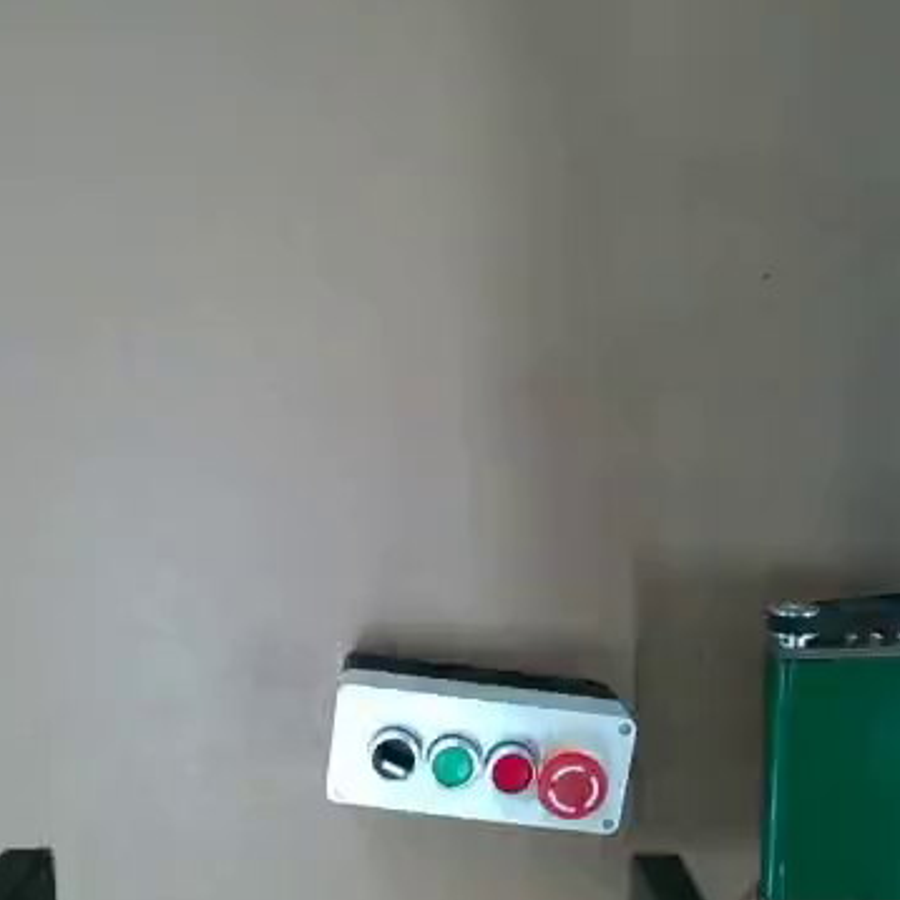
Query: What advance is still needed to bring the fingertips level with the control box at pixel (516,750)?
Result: 378 millimeters.
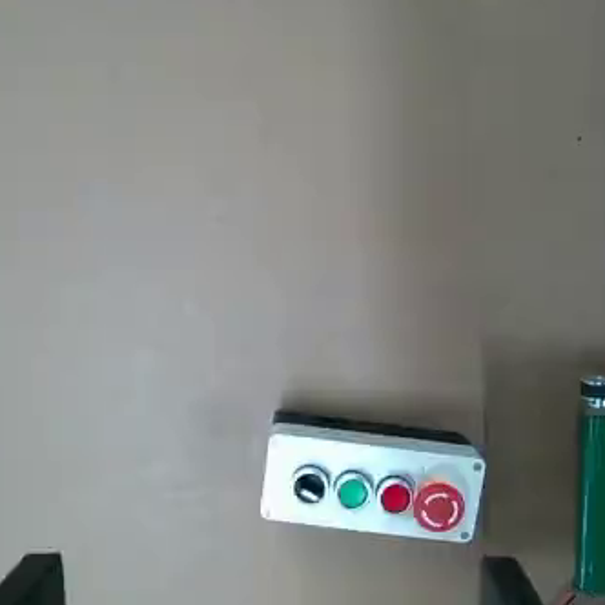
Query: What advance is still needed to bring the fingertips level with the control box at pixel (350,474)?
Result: 380 millimeters.
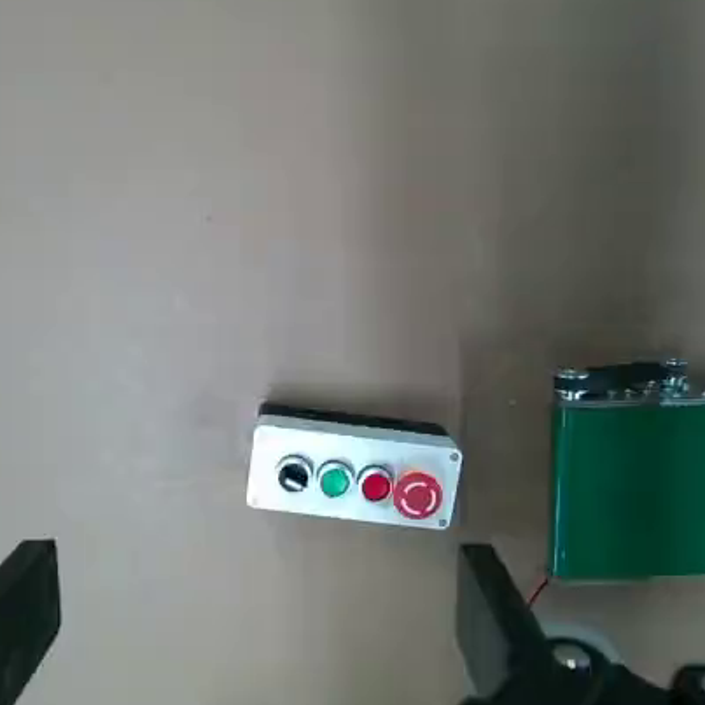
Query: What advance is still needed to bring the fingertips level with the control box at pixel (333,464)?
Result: 381 millimeters.
